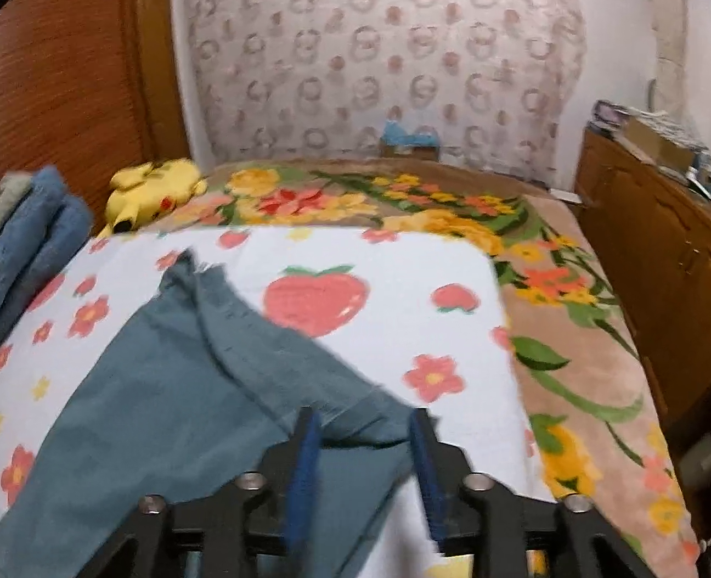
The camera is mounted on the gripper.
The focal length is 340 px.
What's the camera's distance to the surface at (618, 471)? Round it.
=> 0.3m
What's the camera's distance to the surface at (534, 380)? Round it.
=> 0.5m
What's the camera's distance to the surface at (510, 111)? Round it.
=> 1.5m
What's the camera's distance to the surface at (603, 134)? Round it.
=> 1.3m
